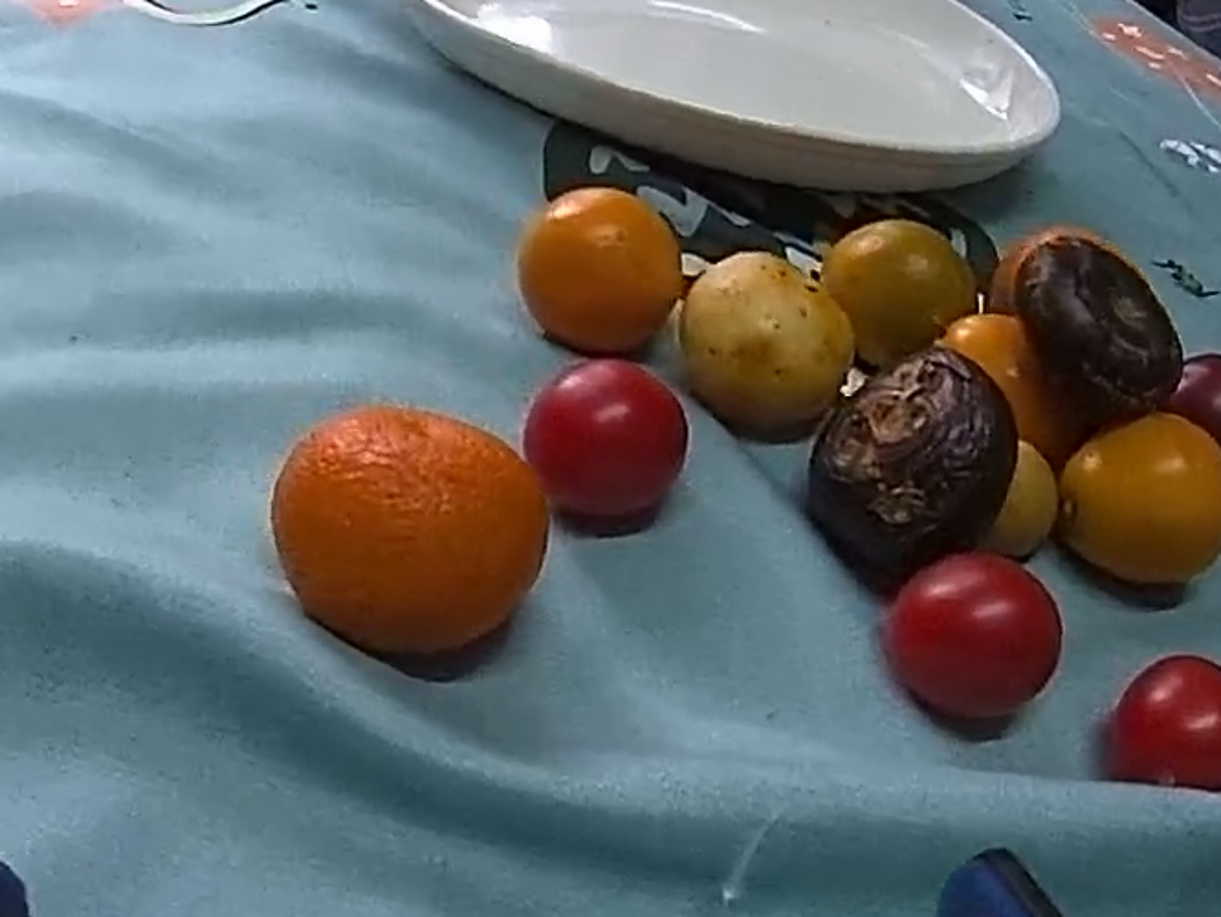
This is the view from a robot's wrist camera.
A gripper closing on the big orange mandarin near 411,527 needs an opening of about 0.043 m.
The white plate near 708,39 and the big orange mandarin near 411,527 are 0.327 m apart.
